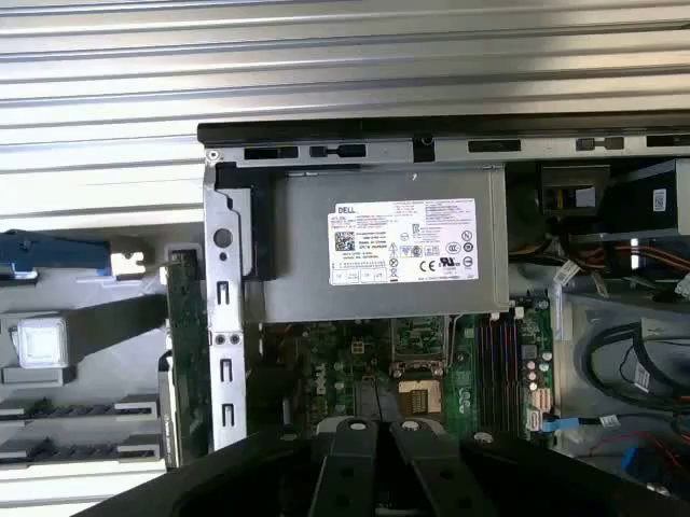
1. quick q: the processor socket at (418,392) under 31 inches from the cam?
Yes.
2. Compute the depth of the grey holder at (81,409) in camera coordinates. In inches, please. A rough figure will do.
14 inches.
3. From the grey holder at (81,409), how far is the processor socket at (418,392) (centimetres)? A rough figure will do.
29 centimetres.
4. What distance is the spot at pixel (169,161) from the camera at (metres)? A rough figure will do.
0.38 metres.
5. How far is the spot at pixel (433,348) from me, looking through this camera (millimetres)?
366 millimetres.
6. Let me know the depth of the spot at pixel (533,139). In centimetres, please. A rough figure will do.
21 centimetres.
